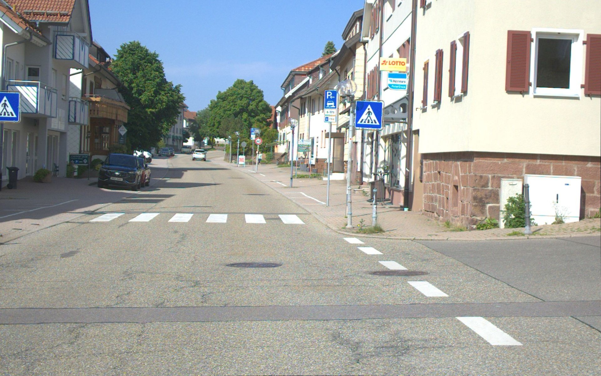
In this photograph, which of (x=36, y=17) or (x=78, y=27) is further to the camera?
(x=78, y=27)

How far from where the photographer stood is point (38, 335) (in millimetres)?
9257

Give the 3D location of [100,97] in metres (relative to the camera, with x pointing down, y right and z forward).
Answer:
(-5.35, -12.31, 66.84)

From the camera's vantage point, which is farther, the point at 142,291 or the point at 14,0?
the point at 14,0

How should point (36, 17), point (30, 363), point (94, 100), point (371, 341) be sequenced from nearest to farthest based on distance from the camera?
point (30, 363), point (371, 341), point (36, 17), point (94, 100)

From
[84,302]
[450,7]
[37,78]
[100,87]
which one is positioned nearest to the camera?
[84,302]

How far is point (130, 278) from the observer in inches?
545

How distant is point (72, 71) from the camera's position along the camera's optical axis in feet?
175

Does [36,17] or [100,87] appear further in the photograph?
[100,87]

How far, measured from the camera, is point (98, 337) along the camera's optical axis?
9.25 meters

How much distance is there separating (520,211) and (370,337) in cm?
1356

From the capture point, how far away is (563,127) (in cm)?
2236

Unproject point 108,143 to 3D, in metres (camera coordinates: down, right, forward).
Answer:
(-2.77, -13.00, 73.27)

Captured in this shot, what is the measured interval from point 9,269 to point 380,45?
3611 cm

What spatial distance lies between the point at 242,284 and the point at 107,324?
3367 millimetres

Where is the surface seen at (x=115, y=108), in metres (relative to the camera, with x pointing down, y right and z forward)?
(-4.80, -11.66, 68.33)

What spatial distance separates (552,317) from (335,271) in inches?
185

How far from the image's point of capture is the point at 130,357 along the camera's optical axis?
27.2 feet

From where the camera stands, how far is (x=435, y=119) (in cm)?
2910

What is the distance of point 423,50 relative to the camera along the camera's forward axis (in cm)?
3207

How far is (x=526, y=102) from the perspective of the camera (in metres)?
22.3

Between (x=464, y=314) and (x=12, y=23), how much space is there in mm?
37579

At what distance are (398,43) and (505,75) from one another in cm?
1842
